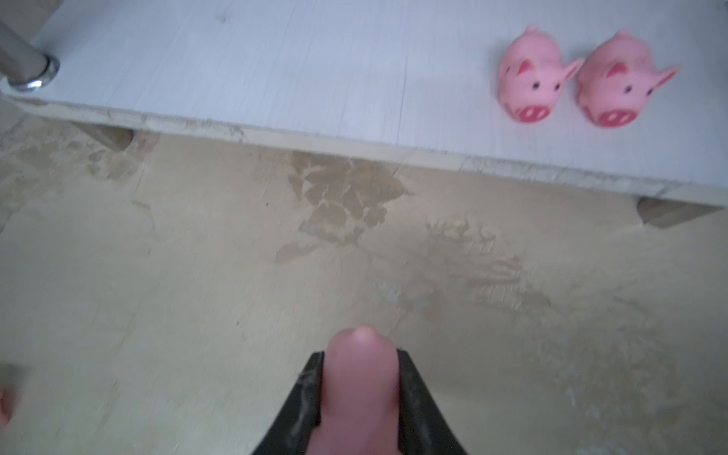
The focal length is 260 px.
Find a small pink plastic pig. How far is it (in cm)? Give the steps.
Position in the image: (618, 79)
Edge pixels: (592, 53), (646, 103)
Span in pixels = √((646 − 592)² + (103 − 53)²) = 74 px
Real span ≈ 3.9 cm
Depth = focal length × real span ÷ span in pixels = 260 × 3.9 ÷ 74 = 13.7 cm
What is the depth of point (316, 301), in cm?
18.4
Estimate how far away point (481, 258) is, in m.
0.193
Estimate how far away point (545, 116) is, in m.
0.149
